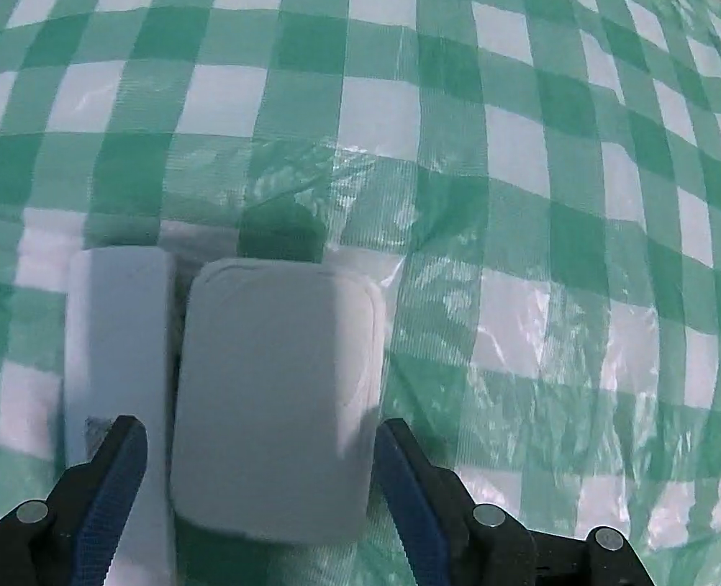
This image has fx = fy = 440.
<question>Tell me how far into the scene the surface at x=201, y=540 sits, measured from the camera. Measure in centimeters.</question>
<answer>Approximately 12.9 cm.</answer>
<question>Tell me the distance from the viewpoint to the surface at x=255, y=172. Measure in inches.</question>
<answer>Its depth is about 5.8 in.</answer>
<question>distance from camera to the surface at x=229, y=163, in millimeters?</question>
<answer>147 mm, roughly.</answer>
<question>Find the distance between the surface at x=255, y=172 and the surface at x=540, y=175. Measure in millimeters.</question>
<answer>approx 109 mm</answer>
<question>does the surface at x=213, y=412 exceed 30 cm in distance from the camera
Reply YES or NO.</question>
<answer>NO</answer>
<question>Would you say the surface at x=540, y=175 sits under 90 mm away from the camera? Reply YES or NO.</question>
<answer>NO</answer>
